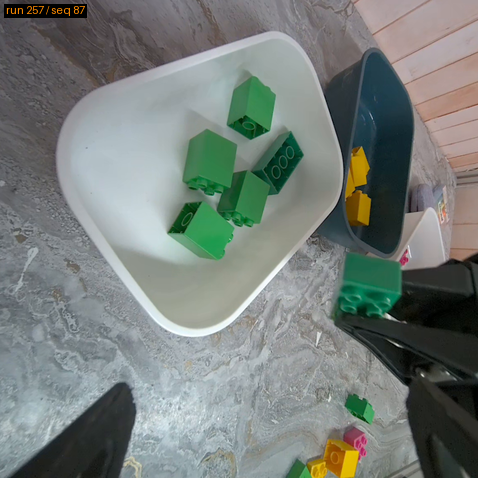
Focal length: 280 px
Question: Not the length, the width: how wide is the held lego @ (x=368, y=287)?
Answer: roughly 0.032 m

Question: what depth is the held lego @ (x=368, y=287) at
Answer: roughly 0.156 m

